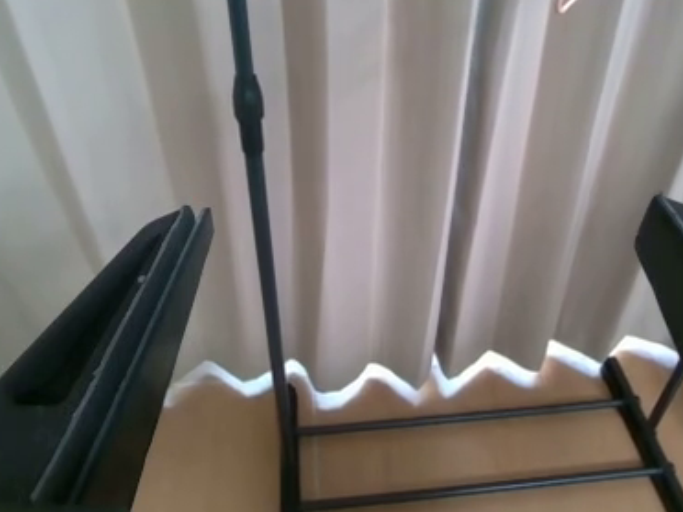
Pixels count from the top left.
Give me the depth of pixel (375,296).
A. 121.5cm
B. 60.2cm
A
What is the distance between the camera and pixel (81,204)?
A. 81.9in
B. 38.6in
B
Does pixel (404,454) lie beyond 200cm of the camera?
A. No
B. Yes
A
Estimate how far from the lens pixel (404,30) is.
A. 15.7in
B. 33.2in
B
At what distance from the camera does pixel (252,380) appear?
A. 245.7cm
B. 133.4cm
B
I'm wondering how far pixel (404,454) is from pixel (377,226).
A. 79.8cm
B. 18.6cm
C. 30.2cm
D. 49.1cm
D
